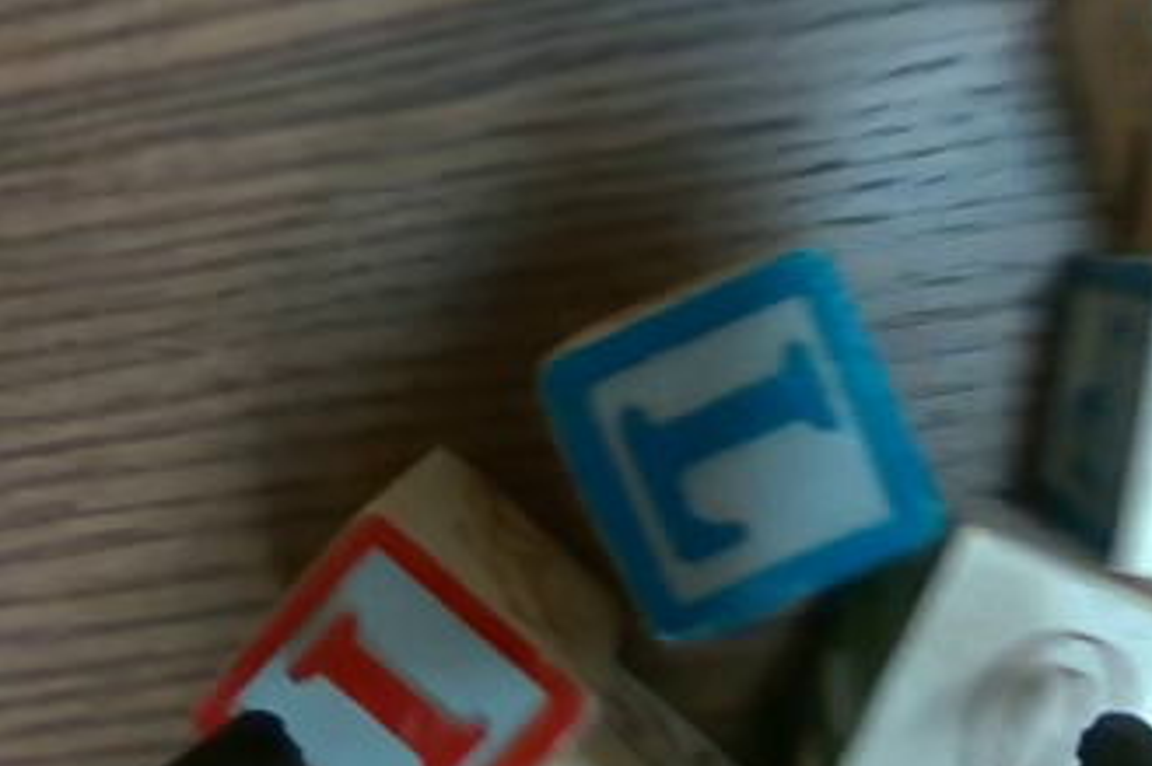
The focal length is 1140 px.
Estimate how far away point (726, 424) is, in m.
0.105
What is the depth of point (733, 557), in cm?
10.6
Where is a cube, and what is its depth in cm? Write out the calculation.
Position in the image: (723, 407)
Edges: (676, 297), (803, 597)
Apparent size = √((803 - 676)² + (597 - 297)²) = 326 px
Real size ≈ 3.0 cm
Depth = focal length × real size / apparent size = 1140 × 3.0 / 326 = 10.5 cm
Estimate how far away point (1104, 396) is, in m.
0.114
